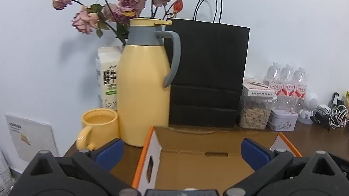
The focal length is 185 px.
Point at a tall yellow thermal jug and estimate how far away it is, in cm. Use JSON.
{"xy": [144, 87], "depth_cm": 40.7}
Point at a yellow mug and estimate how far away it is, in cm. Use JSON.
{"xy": [100, 126], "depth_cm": 39.0}
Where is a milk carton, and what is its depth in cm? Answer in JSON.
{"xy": [107, 80], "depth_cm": 48.3}
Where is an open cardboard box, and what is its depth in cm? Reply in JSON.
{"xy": [198, 166], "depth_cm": 39.7}
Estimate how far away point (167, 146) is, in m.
0.44
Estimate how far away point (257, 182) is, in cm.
6.5
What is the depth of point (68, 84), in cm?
67.3
